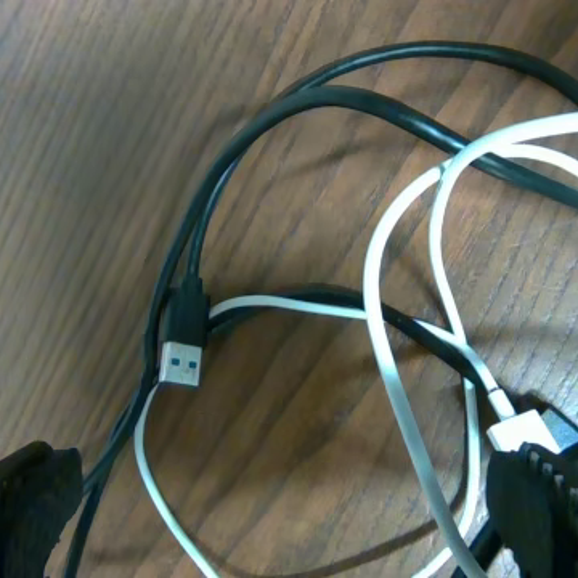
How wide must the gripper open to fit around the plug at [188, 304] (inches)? Just about 0.5 inches.
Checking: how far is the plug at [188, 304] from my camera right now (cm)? Somewhere near 16.4 centimetres.
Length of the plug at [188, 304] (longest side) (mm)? around 34 millimetres
